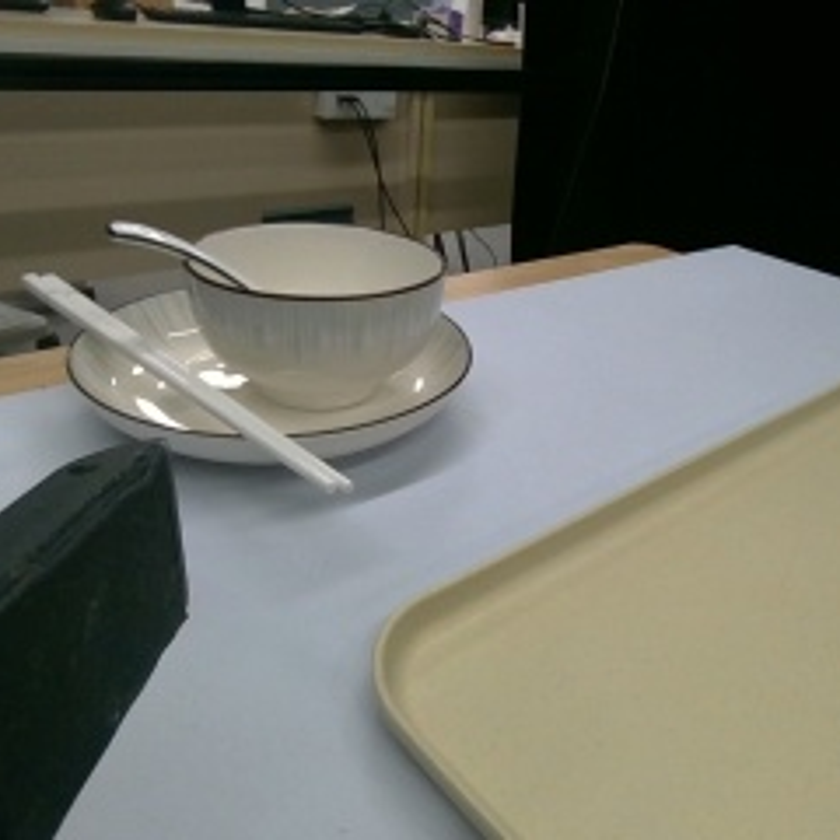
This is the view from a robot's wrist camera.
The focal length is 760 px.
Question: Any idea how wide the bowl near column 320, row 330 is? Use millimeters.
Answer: 100 mm wide.

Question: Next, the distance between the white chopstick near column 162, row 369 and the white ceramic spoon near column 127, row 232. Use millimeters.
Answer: Looks like 55 mm.

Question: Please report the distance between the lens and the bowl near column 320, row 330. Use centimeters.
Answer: About 29.6 cm from the camera.

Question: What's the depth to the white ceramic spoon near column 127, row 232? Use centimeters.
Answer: The camera is 29.9 cm from the white ceramic spoon near column 127, row 232.

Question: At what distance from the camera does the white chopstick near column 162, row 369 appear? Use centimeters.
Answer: The camera is 30.6 cm from the white chopstick near column 162, row 369.

